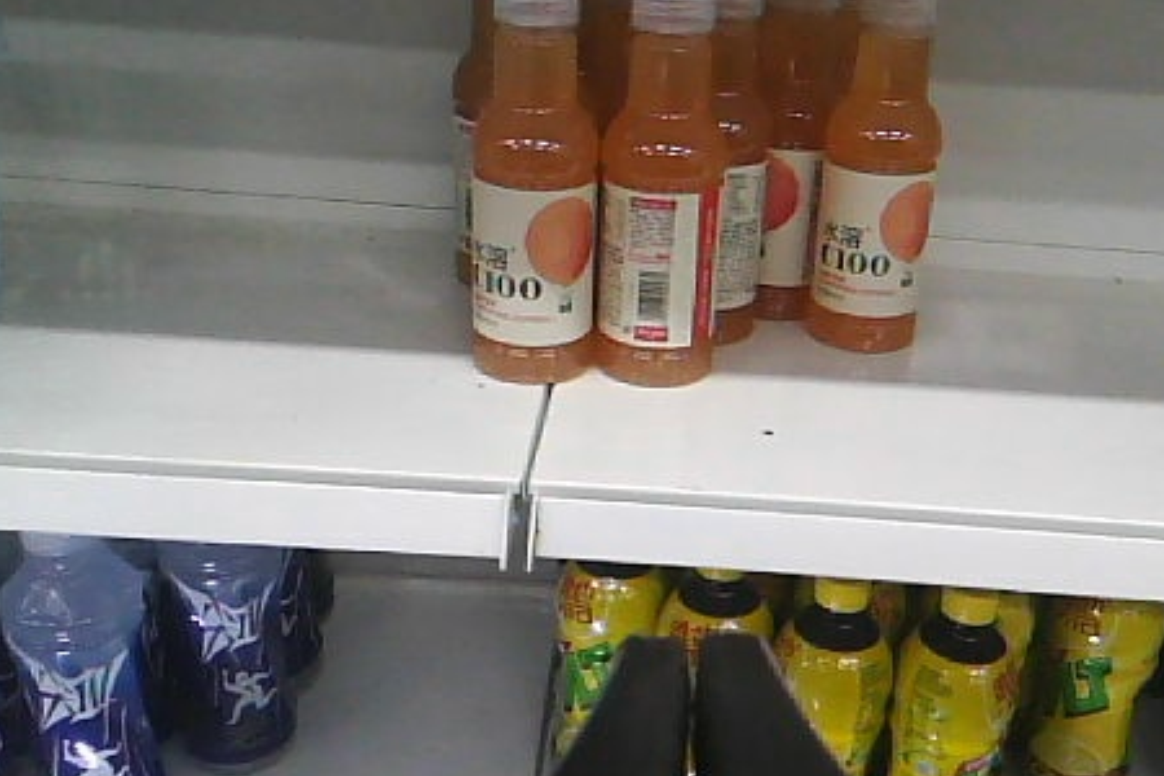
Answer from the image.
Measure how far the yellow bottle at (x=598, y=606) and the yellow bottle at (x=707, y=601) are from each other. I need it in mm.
68 mm
